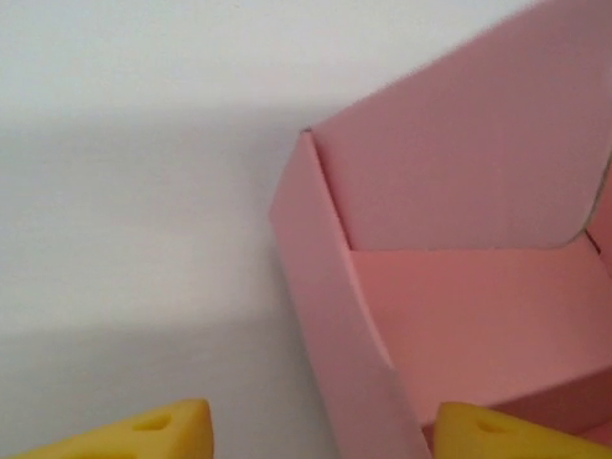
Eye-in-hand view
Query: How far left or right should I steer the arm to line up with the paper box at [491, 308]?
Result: right by 6.2 cm
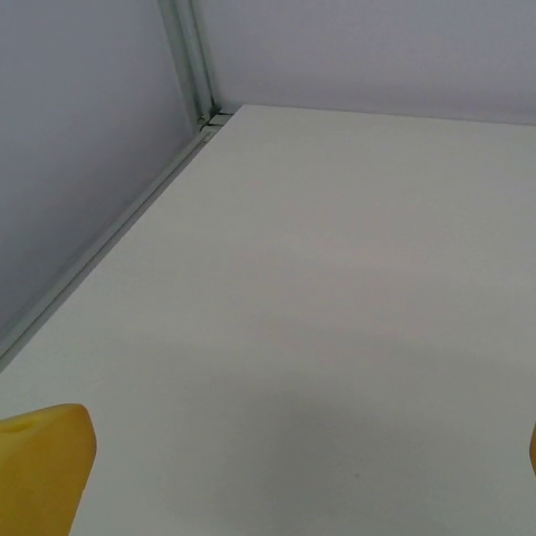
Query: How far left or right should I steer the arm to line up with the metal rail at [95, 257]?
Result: left by 19.1 cm
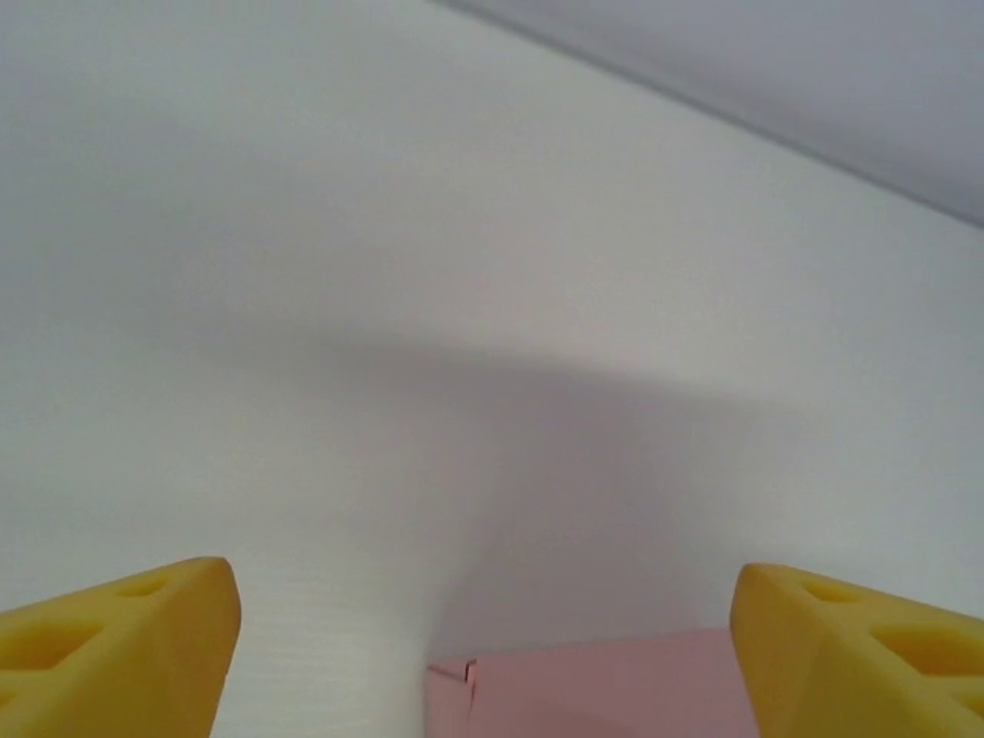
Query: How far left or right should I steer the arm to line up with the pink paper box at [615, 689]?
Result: right by 5.6 cm
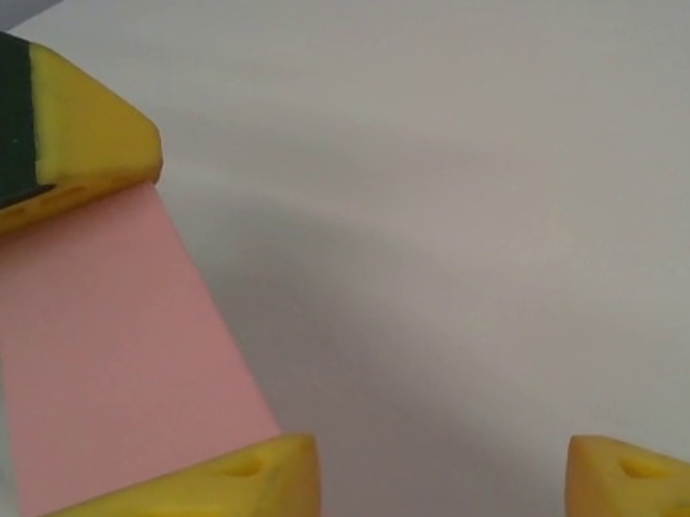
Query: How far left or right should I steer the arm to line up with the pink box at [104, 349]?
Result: left by 7.0 cm
